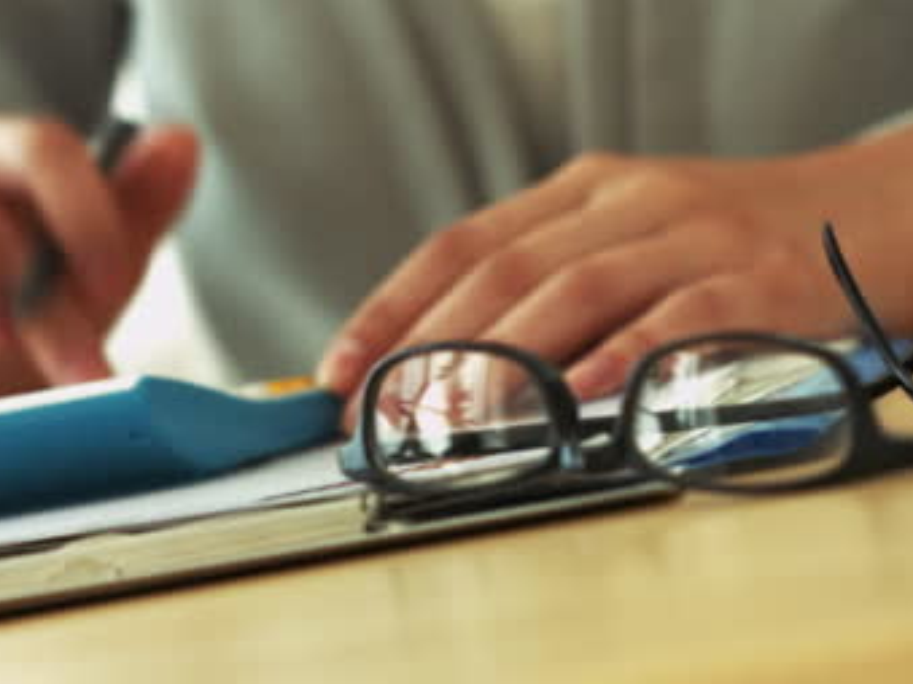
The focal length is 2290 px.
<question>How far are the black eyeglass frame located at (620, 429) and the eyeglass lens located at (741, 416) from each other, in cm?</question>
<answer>roughly 3.9 cm</answer>
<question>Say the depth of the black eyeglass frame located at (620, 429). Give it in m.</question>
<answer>roughly 0.469 m</answer>
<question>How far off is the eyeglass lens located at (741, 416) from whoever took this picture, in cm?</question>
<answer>roughly 49.5 cm</answer>
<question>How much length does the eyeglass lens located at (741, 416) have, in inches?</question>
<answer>roughly 1.8 in</answer>
